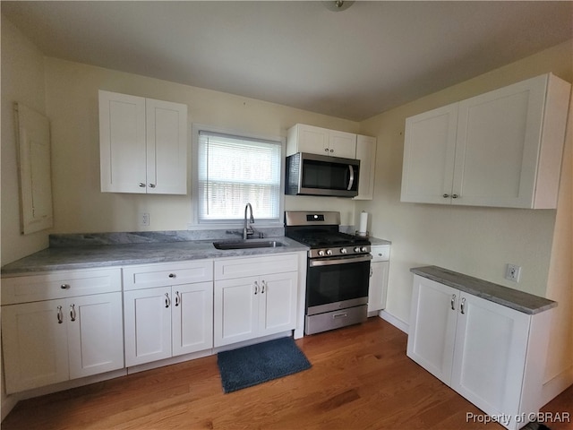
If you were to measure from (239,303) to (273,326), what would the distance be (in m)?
0.44

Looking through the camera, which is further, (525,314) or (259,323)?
(259,323)

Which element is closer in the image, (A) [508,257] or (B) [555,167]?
(B) [555,167]

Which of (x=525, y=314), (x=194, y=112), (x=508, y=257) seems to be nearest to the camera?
(x=525, y=314)

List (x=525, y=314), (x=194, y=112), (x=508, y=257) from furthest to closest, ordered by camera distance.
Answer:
(x=194, y=112)
(x=508, y=257)
(x=525, y=314)

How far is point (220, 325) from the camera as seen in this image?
6.77ft

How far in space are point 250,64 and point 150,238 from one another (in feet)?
6.00

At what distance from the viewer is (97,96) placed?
2.07 meters

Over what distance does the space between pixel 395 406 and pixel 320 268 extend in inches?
46.3

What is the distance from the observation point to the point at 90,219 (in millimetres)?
2123

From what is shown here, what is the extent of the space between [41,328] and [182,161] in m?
1.50

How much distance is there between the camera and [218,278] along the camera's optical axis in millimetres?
2020

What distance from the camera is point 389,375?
196 centimetres

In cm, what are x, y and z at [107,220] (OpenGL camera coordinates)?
(-164, -5, -217)

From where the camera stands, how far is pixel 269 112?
8.98 ft

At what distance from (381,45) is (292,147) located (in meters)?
1.28

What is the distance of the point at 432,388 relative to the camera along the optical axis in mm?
1838

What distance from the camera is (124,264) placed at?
1.72 m

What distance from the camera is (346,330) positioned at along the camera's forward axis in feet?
8.55

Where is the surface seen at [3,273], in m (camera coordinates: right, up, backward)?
(-1.72, -0.36, -1.44)

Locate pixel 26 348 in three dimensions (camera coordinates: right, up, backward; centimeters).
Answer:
(-170, -87, -154)

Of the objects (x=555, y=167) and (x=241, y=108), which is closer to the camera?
(x=555, y=167)

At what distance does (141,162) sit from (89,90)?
821mm
